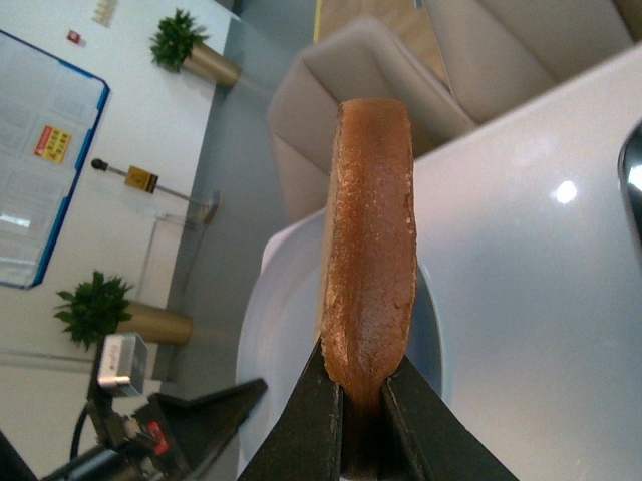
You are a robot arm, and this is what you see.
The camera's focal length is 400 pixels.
Input: Can you see the bread?
Output: yes
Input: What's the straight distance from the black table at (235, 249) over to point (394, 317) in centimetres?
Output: There isn't a black table in this view.
